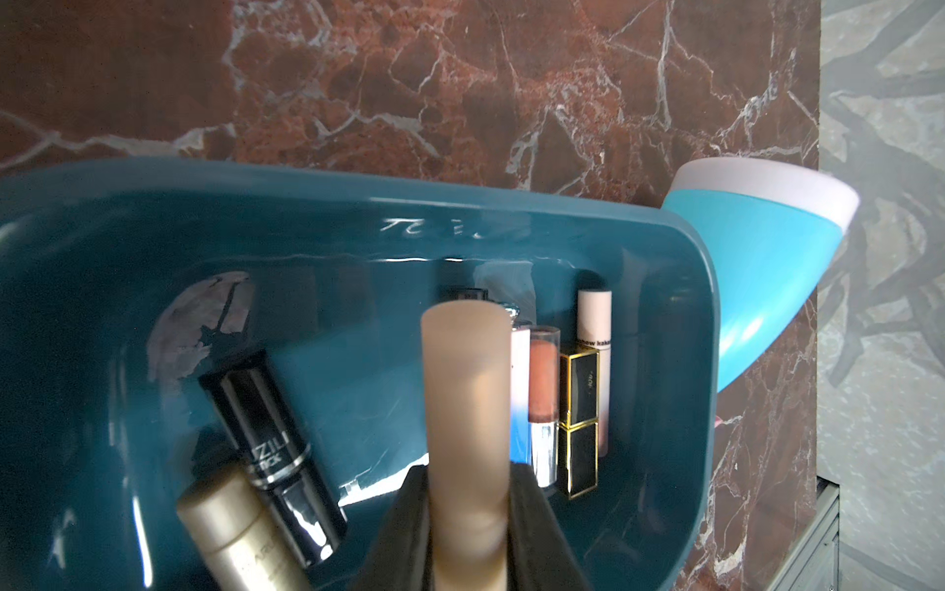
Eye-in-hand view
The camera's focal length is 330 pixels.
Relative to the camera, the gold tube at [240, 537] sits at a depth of 11 cm.
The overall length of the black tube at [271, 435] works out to 8 cm.
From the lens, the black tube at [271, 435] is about 11 cm away.
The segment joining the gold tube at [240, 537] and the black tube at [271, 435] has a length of 3 cm.
